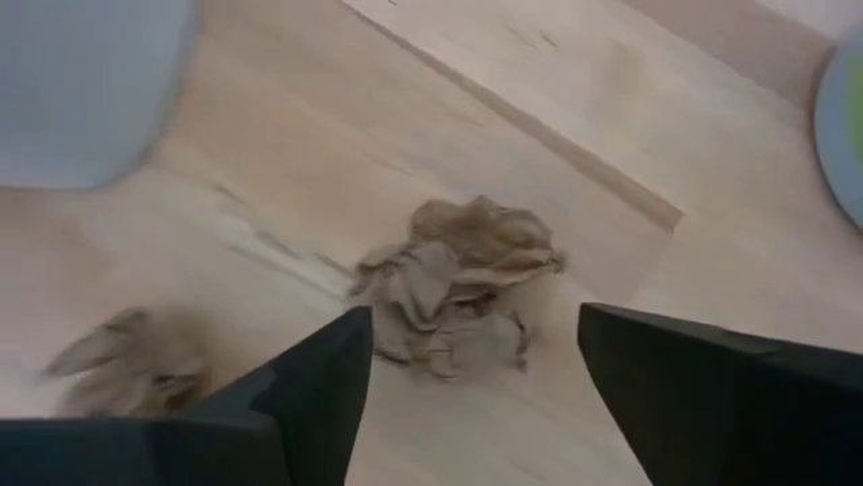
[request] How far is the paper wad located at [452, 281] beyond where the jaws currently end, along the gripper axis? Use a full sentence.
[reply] Along where the gripper points, the separation between its tips and the paper wad located at [452, 281] is 3.5 centimetres.
